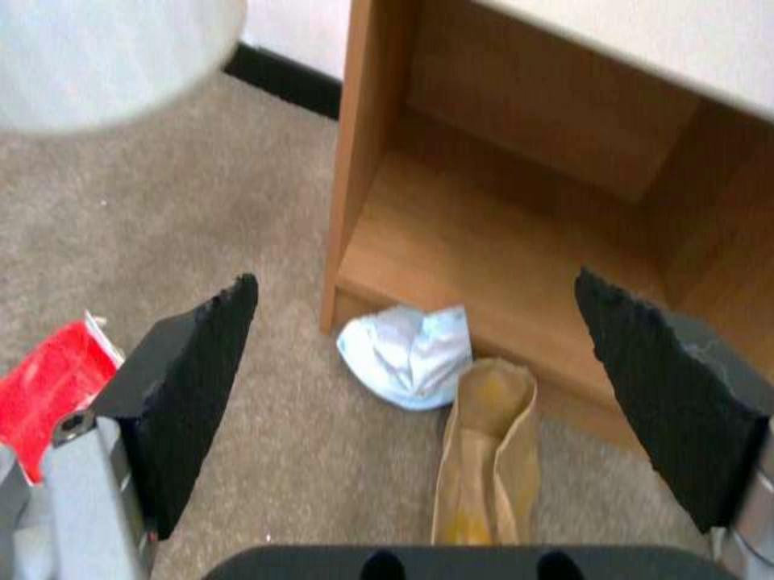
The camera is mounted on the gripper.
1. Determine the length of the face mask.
12.9 centimeters
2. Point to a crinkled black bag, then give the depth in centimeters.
No crinkled black bag in view, so I can't say.
